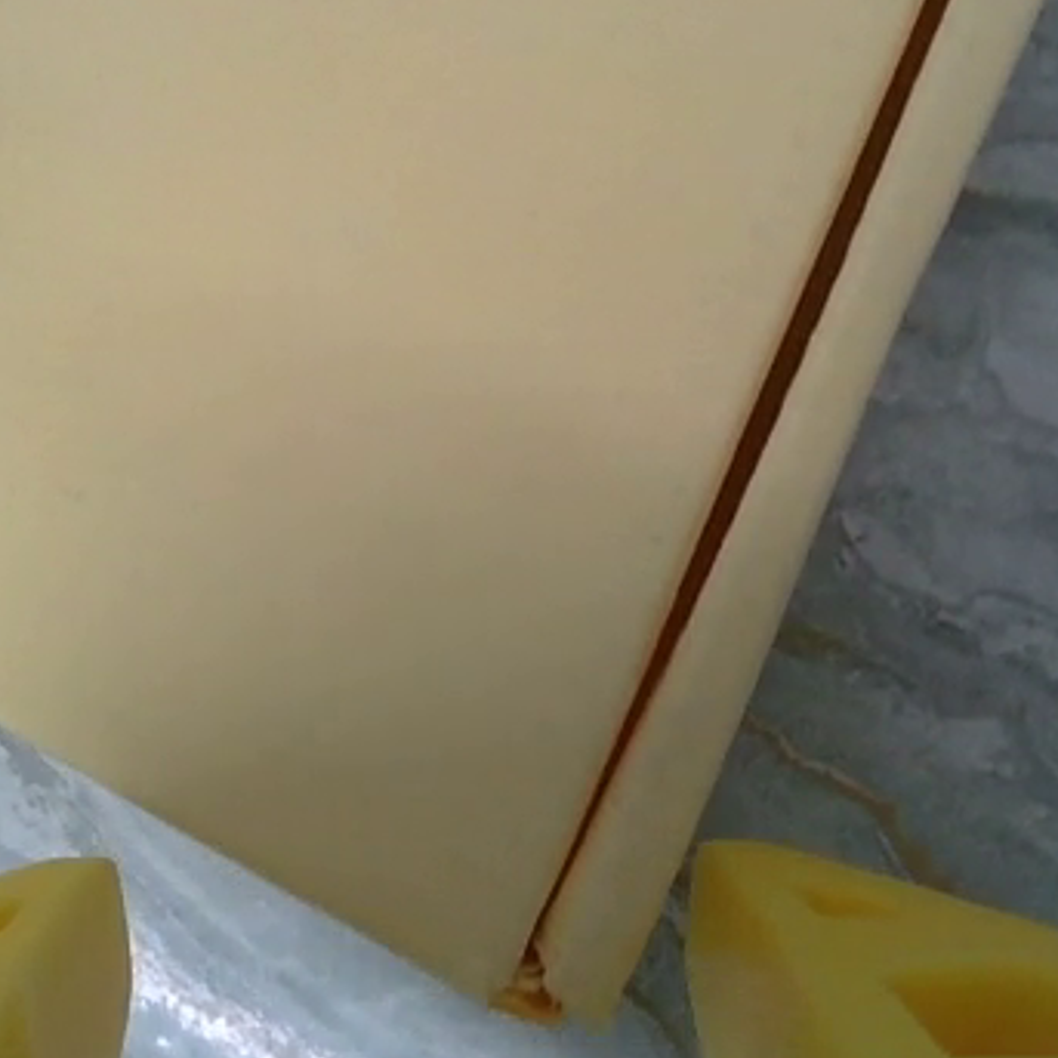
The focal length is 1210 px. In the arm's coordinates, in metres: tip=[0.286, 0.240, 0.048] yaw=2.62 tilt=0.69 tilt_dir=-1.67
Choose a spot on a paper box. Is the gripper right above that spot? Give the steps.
Paper box: at (205, 205)
Going straight down, the gripper lands at: (406, 907)
Offset right in the image ≈ -0.012 m
Offset up in the image ≈ 0.054 m
Image right, in the arm's axes = (cos(yaw), sin(yaw)) = (cos(2.62), sin(2.62)) = (-0.867, 0.498)
Image up, in the arm's axes = (-sin(yaw), cos(yaw)) = (-0.498, -0.867)
Move = offset right · image right + offset up · image up = -0.012 · (-0.867, 0.498) + 0.054 · (-0.498, -0.867) = (-0.016, -0.053) m
Target = tip + move = (0.286, 0.240) + (-0.016, -0.053) = (0.270, 0.187) m
Length of the move = √((-0.016)² + (-0.053)²) = 0.055 m
Lined up (within 0.02 m)? 0.055 ≥ 0.02, so no
